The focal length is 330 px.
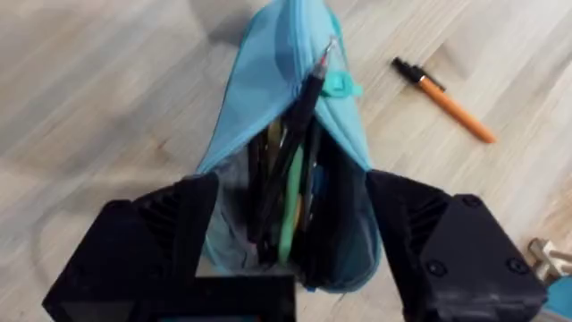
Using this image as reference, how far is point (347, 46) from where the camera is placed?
31.0cm

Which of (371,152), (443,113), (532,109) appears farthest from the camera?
(532,109)

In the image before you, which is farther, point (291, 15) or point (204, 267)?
point (204, 267)

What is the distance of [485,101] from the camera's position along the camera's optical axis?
1.169ft

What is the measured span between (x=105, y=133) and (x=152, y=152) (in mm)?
36

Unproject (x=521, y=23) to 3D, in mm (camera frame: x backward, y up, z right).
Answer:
(-371, 151, 263)

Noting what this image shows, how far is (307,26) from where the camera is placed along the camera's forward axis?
0.222 meters

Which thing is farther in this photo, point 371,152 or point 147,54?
point 371,152

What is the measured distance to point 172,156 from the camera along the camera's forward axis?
26.6 cm

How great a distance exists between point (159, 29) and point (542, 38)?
41.8cm

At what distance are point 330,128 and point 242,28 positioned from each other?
136 millimetres

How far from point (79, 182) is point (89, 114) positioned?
0.052 m

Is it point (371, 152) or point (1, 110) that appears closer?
point (1, 110)

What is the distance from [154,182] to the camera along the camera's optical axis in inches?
10.31

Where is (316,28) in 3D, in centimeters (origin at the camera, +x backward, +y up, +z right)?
(-22.7, 8.9, 1.9)

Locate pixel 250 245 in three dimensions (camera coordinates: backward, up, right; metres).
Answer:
(-0.230, -0.063, -0.028)

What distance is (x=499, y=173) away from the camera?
0.360m

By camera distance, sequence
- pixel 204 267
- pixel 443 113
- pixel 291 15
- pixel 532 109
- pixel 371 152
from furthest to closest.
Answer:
pixel 532 109, pixel 443 113, pixel 371 152, pixel 204 267, pixel 291 15

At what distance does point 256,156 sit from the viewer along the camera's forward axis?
8.86 inches

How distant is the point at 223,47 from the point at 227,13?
30 millimetres

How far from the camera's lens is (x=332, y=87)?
21.5 cm

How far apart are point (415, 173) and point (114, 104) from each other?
0.916ft

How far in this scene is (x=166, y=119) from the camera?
0.265 metres
